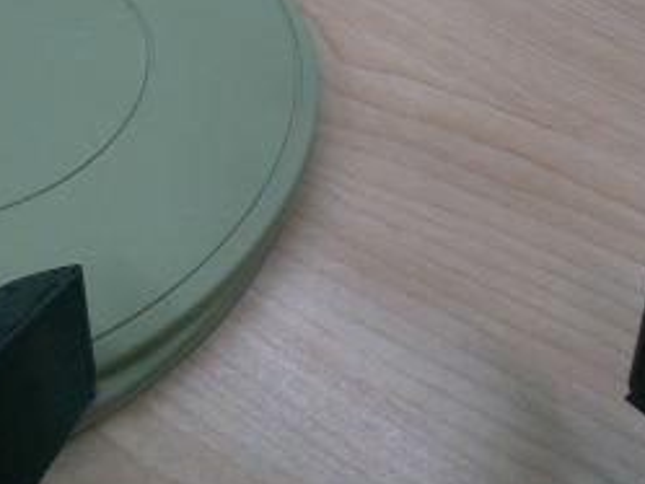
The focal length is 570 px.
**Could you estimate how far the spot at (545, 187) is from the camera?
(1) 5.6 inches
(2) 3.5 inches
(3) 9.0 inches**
1

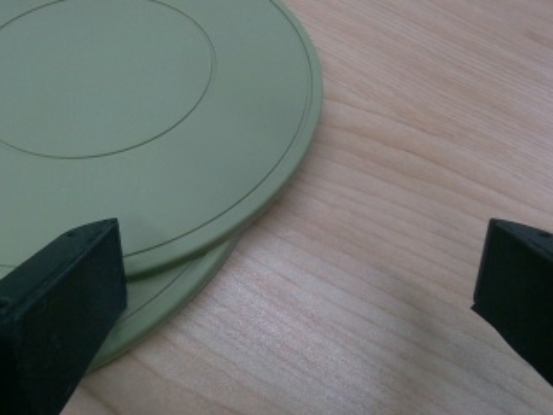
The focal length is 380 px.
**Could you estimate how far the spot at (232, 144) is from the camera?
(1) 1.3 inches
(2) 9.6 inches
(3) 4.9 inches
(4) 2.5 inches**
3

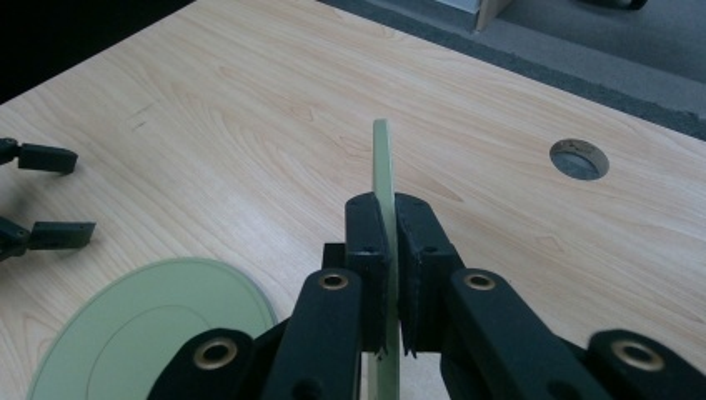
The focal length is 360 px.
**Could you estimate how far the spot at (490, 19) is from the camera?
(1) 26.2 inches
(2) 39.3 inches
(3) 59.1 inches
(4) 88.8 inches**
3

